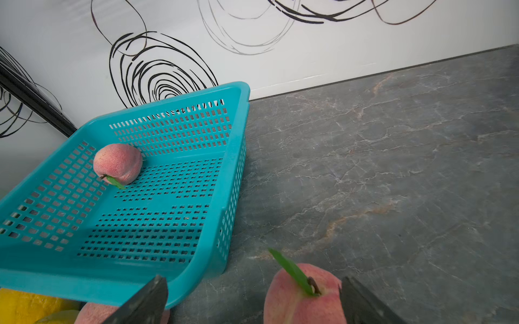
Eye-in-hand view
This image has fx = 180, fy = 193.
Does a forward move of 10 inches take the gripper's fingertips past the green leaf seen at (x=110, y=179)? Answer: yes
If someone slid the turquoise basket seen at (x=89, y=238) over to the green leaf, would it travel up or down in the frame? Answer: up
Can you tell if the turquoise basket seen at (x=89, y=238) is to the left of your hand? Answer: yes
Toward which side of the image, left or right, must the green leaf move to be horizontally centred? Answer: right
